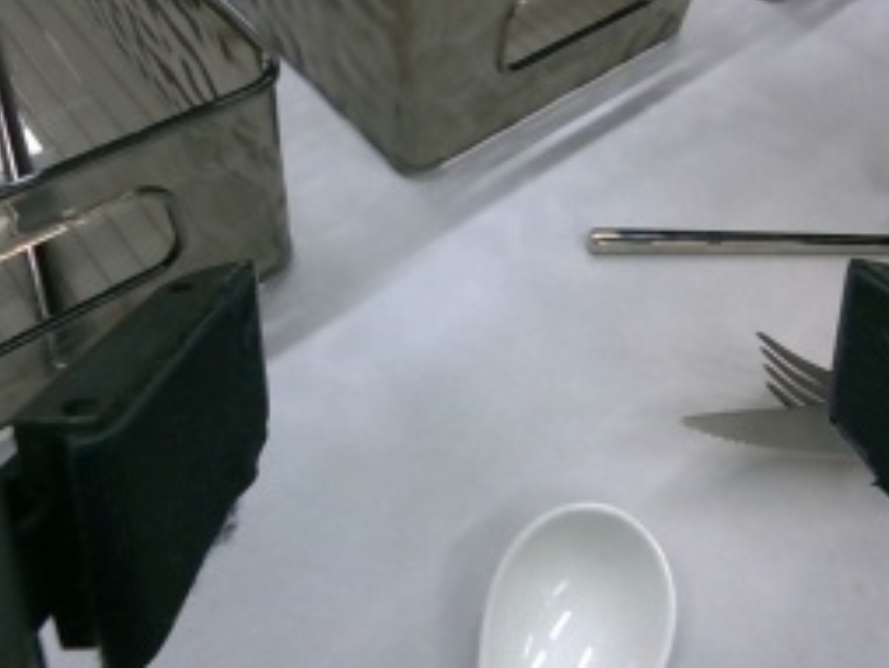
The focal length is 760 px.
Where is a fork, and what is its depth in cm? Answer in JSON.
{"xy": [803, 382], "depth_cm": 22.6}
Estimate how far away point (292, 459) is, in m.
0.200
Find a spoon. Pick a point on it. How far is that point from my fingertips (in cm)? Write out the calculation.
Where the fingertips would meet: pixel (554, 299), depth ≈ 11.4 cm
Spoon: pixel (579, 606), depth ≈ 18.6 cm
Forward = object depth - fingertip depth = 18.6 - 11.4 = 7.2 cm
Right of the fingertips ≈ 1.2 cm
Down from the fingertips ≈ 8.1 cm
Total distance = √(forward² + right² + down²) = √(7.2² + 1.2² + 8.1²) = 10.9 cm
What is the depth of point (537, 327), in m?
0.232
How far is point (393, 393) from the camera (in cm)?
21.4
